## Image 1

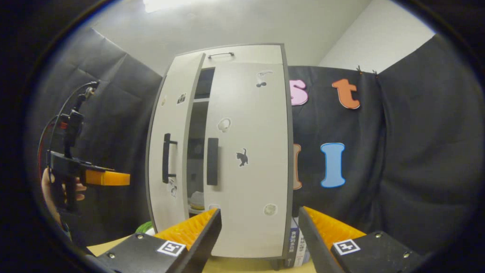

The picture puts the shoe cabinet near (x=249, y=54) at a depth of 54 centimeters.
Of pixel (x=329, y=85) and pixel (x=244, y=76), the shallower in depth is pixel (x=244, y=76).
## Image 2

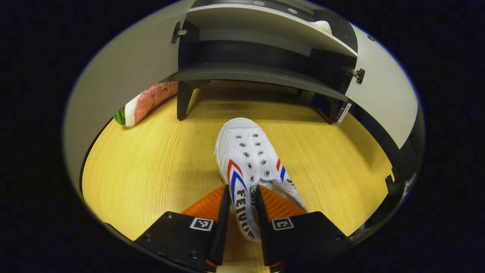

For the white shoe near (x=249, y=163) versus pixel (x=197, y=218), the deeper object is the white shoe near (x=249, y=163).
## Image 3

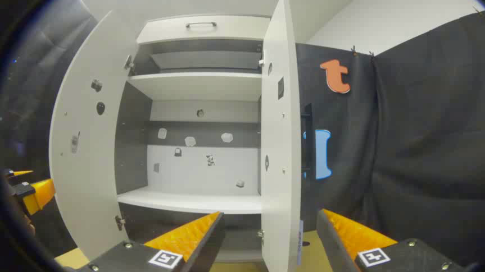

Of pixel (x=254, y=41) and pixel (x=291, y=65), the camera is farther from pixel (x=254, y=41).
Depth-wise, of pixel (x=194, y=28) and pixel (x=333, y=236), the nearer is pixel (x=333, y=236).
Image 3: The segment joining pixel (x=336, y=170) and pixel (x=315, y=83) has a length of 60 centimeters.
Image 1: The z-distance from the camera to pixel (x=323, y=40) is 142 centimeters.
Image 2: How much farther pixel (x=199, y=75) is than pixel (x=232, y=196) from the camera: 3 centimeters.
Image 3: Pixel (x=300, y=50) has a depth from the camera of 103 centimeters.
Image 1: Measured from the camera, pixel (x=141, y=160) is 87 centimeters away.
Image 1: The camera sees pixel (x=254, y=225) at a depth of 41 centimeters.
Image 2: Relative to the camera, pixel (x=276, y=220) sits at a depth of 6 centimeters.
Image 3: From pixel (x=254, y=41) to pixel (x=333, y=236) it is 64 centimeters.
